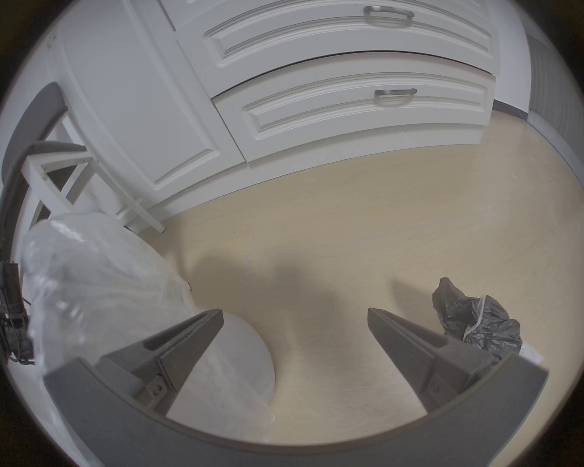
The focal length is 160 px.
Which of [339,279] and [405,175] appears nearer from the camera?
[339,279]

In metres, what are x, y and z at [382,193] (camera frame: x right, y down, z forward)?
(0.197, -0.087, 0.307)

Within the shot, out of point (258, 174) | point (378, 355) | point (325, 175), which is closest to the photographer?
point (378, 355)

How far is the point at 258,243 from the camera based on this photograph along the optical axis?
1.096ft

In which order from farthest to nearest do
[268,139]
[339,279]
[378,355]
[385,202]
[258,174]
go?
[258,174] > [268,139] > [385,202] > [339,279] > [378,355]

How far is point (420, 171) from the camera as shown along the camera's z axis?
306 millimetres

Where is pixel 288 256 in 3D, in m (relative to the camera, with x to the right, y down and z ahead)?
(-0.005, 0.042, 0.295)

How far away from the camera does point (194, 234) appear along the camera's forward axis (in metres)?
0.436

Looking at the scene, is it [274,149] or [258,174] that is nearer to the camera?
[274,149]

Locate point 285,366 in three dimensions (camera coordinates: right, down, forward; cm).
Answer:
(-0.9, 19.2, 18.7)

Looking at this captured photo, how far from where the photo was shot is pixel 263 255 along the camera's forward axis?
313 millimetres

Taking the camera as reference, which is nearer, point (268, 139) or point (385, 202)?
point (385, 202)

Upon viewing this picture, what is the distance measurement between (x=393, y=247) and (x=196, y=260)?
0.439 meters

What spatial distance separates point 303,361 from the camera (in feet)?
0.610

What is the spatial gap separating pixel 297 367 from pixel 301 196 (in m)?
0.340

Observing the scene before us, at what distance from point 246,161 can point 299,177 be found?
15.3 centimetres

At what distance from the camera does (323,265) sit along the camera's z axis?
26.3 centimetres

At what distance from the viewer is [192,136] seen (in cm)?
32.0

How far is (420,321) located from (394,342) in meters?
0.175

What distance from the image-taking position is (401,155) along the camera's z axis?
35.8 centimetres

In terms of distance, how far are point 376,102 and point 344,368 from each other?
50.5 centimetres

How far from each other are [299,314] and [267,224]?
207 millimetres

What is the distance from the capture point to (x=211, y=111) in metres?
0.277
